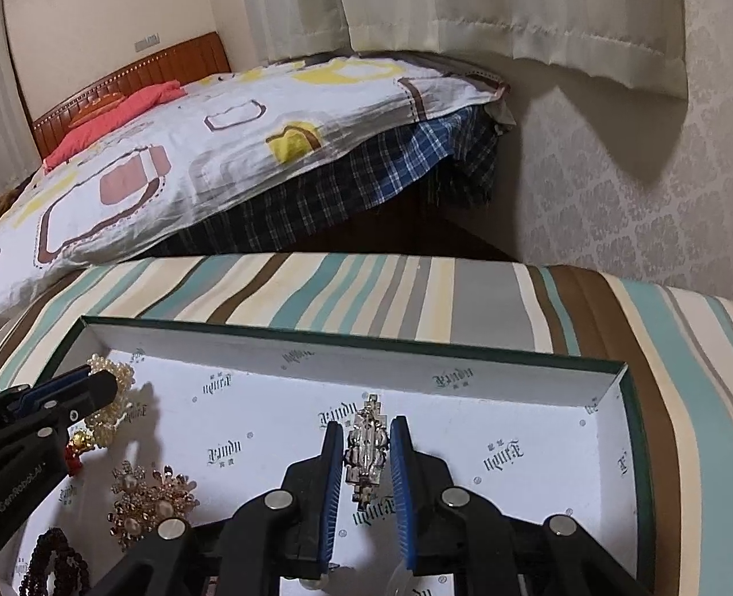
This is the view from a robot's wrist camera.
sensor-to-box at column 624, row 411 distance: 0.110m
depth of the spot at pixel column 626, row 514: 0.085m
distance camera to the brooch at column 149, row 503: 0.116m
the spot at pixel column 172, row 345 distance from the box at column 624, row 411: 0.232m
